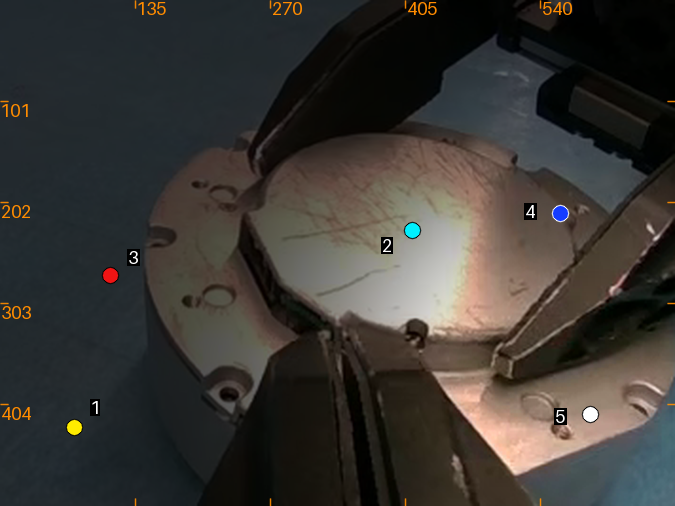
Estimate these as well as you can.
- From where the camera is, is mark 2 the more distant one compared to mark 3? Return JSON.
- {"answer": false}
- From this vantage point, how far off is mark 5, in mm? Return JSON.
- {"answer_mm": 111}
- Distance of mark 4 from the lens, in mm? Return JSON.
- {"answer_mm": 145}
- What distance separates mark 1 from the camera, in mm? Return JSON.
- {"answer_mm": 140}
